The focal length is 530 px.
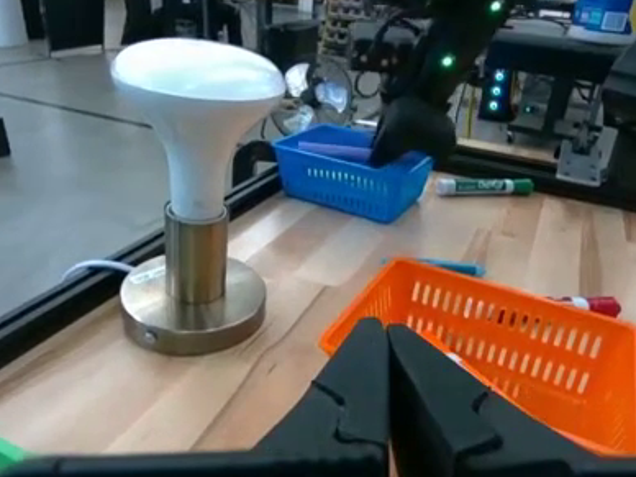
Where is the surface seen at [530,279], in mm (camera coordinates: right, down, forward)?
(182, 35, 446)

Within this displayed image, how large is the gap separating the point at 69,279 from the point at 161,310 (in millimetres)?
78

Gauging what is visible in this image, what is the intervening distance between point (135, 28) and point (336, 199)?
4.856m

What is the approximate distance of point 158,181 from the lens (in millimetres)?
2735

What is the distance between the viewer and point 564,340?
0.997 ft

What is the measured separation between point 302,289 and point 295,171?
17.8 centimetres

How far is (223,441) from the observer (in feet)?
0.906

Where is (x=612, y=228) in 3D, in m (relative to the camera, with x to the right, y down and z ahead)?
(0.314, -0.010, 0.550)

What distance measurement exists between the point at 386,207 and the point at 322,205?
74mm

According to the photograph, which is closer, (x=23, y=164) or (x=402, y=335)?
(x=402, y=335)

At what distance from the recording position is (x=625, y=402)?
24.3 cm

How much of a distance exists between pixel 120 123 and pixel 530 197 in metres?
3.383

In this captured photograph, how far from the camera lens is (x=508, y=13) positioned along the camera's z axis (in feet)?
1.470

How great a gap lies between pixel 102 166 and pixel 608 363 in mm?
2929

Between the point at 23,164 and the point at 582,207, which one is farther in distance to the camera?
the point at 23,164

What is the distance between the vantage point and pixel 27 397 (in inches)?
11.57

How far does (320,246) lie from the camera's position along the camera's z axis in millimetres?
481

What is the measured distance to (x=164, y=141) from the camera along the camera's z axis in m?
0.303

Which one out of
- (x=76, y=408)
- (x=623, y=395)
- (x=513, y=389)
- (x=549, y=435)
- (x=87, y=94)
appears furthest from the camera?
(x=87, y=94)

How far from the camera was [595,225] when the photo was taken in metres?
0.556

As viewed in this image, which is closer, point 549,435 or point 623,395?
point 549,435

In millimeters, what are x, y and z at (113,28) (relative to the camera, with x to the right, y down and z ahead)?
(-2003, -2063, 5349)

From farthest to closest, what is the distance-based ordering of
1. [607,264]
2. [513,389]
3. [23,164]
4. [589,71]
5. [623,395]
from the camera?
[23,164] > [589,71] > [607,264] > [513,389] > [623,395]
